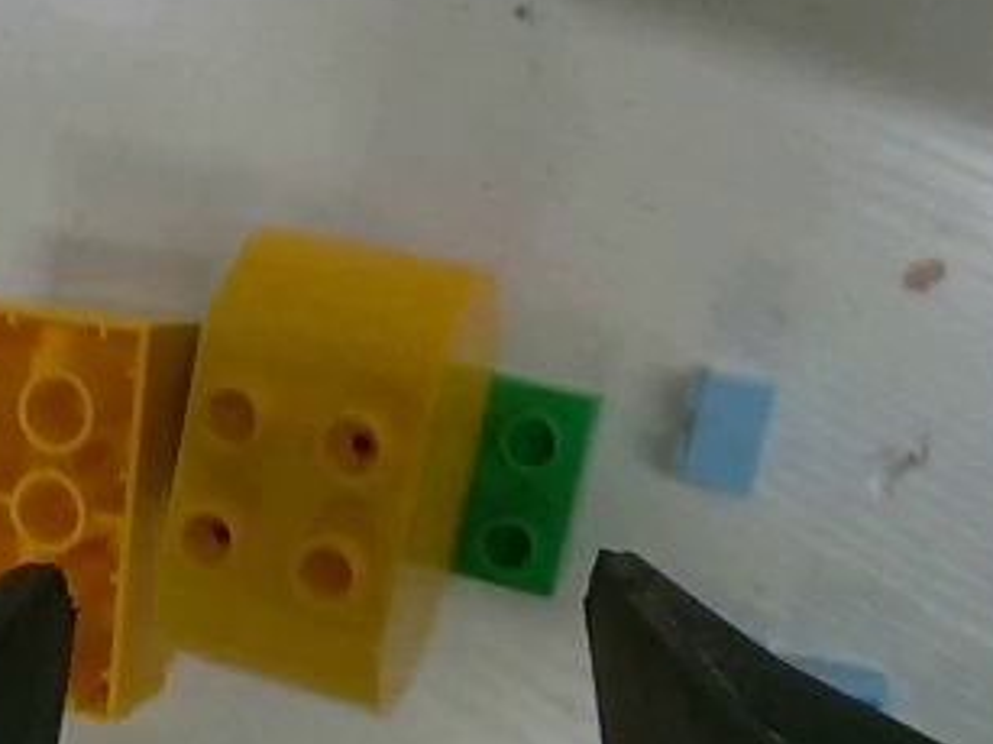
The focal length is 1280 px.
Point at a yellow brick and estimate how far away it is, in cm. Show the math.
Position in the image: (347, 350)
Edge pixels: (278, 677), (368, 247)
Apparent size = sqrt((368 - 278)^2 + (677 - 247)^2) = 439 px
Real size ≈ 5.8 cm
Depth = focal length * real size / apparent size = 1280 * 5.8 / 439 = 16.9 cm
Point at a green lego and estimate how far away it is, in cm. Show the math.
Position in the image: (535, 431)
Edge pixels: (501, 582), (547, 387)
Apparent size = sqrt((547 - 501)^2 + (582 - 387)^2) = 200 px
Real size ≈ 3.0 cm
Depth = focal length * real size / apparent size = 1280 * 3.0 / 200 = 19.2 cm
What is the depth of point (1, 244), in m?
0.22
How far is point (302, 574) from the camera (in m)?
0.16
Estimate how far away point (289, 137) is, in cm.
20.5
